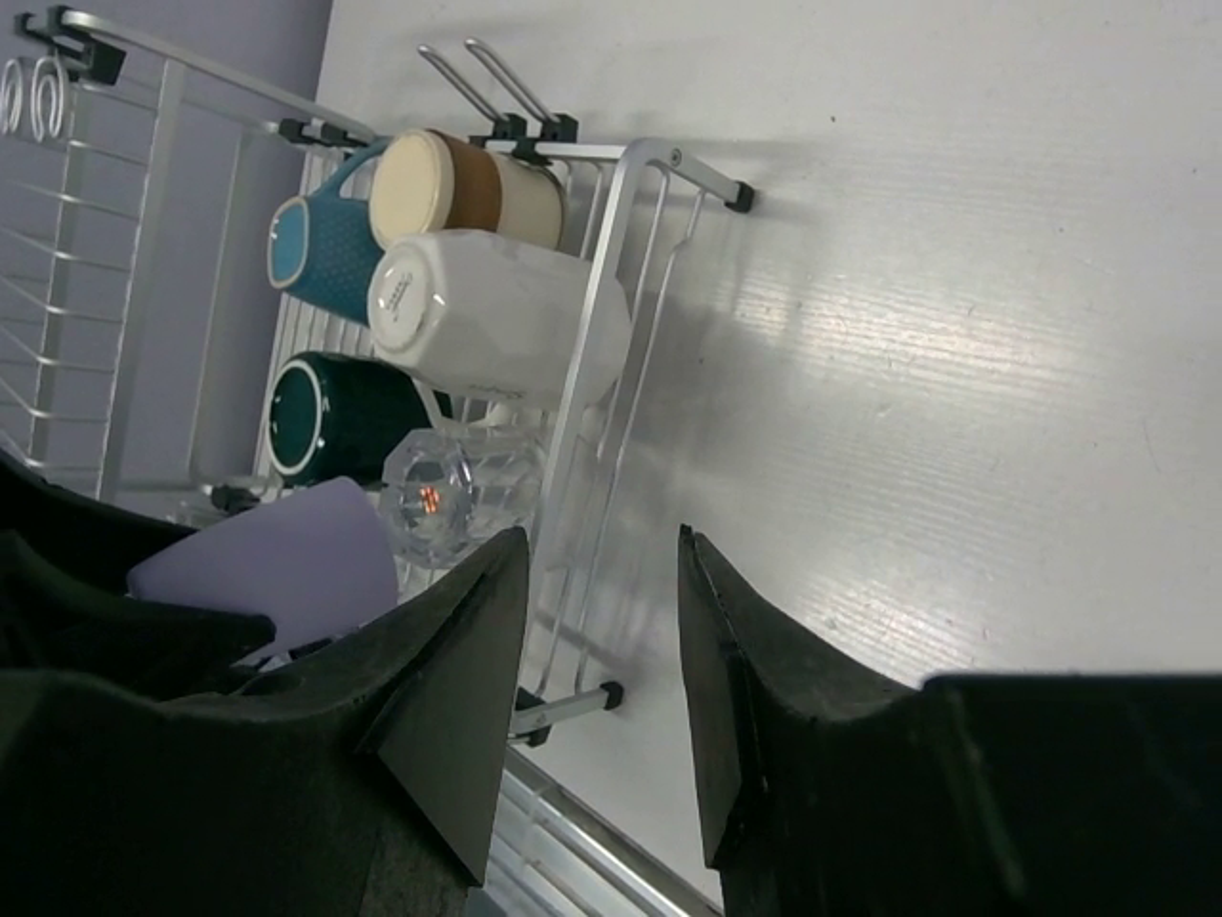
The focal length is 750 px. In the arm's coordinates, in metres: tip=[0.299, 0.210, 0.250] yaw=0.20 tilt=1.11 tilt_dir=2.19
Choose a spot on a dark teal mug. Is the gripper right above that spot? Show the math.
Dark teal mug: at (340, 409)
Going straight down, the gripper lands at: (962, 528)
Offset right in the image ≈ -0.298 m
Offset up in the image ≈ 0.065 m
Image right, in the arm's axes = (cos(yaw), sin(yaw)) = (cos(0.20), sin(0.20)) = (0.980, 0.199)
Image up, in the arm's axes = (-sin(yaw), cos(yaw)) = (-0.199, 0.980)
Move = offset right × image right + offset up × image up = -0.298 × (0.980, 0.199) + 0.065 × (-0.199, 0.980) = (-0.305, 0.004) m
New position = tip + move = (0.299, 0.210) + (-0.305, 0.004) = (-0.006, 0.214) m
Length of the move = √((-0.305)² + 0.004²) = 0.305 m
Lined up (within 0.02 m)? 0.305 ≥ 0.02, so no
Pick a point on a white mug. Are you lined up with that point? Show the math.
White mug: at (472, 310)
Going straight down, the gripper lands at: (962, 528)
Offset right in the image ≈ -0.154 m
Offset up in the image ≈ 0.094 m
Image right, in the arm's axes = (cos(yaw), sin(yaw)) = (cos(0.20), sin(0.20)) = (0.980, 0.199)
Image up, in the arm's axes = (-sin(yaw), cos(yaw)) = (-0.199, 0.980)
Move = offset right × image right + offset up × image up = -0.154 × (0.980, 0.199) + 0.094 × (-0.199, 0.980) = (-0.170, 0.061) m
New position = tip + move = (0.299, 0.210) + (-0.170, 0.061) = (0.129, 0.271) m
Length of the move = √((-0.170)² + 0.061²) = 0.181 m
Lined up (within 0.02 m)? 0.181 ≥ 0.02, so no
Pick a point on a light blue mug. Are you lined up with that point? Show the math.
Light blue mug: at (325, 253)
Going straight down, the gripper lands at: (962, 528)
Offset right in the image ≈ -0.283 m
Offset up in the image ≈ 0.149 m
Image right, in the arm's axes = (cos(yaw), sin(yaw)) = (cos(0.20), sin(0.20)) = (0.980, 0.199)
Image up, in the arm's axes = (-sin(yaw), cos(yaw)) = (-0.199, 0.980)
Move = offset right × image right + offset up × image up = -0.283 × (0.980, 0.199) + 0.149 × (-0.199, 0.980) = (-0.307, 0.090) m
New position = tip + move = (0.299, 0.210) + (-0.307, 0.090) = (-0.008, 0.300) m
Length of the move = √((-0.307)² + 0.090²) = 0.320 m
Lined up (within 0.02 m)? 0.320 ≥ 0.02, so no
